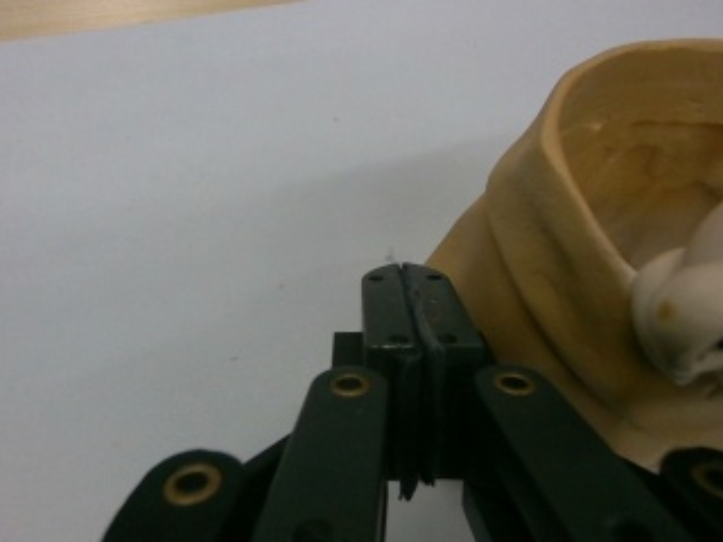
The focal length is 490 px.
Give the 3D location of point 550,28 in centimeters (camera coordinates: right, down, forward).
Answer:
(8.9, -11.5, 23.0)

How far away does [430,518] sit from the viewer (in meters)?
0.111

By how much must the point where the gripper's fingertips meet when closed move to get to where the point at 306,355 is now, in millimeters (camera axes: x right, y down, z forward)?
(-25, 17, 21)

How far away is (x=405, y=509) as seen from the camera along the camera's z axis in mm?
108

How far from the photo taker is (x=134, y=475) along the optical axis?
0.373ft

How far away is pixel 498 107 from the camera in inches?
7.71

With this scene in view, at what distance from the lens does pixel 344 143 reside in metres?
0.176

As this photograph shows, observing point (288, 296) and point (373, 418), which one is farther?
point (288, 296)

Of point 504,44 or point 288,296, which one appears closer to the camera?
point 288,296

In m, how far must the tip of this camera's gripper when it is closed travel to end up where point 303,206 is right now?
0.062

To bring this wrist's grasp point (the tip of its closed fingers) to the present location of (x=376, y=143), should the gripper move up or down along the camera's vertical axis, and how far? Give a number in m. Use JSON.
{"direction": "up", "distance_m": 0.053}

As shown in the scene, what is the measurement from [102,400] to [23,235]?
5.9 centimetres

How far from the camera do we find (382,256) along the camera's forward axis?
0.502ft

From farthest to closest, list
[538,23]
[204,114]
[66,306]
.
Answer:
[538,23]
[204,114]
[66,306]

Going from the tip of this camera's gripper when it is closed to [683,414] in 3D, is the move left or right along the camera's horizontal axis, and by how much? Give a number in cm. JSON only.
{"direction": "right", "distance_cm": 3.8}

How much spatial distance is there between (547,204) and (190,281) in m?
0.104

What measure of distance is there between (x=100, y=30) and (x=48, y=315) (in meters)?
0.129

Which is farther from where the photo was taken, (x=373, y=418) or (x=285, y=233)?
(x=285, y=233)

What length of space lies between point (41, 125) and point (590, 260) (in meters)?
0.178

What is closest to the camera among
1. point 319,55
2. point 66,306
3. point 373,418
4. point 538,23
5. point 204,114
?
point 373,418

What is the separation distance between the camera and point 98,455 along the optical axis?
115mm

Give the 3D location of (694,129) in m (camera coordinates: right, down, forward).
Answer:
(0.061, -0.026, 0.088)

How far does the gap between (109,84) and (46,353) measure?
10.6 centimetres

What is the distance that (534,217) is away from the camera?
2.98 inches

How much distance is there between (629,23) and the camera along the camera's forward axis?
24.0 centimetres

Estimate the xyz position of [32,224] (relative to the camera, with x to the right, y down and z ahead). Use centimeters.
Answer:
(-9.9, -1.4, 14.5)

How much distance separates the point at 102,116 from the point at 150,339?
90 millimetres
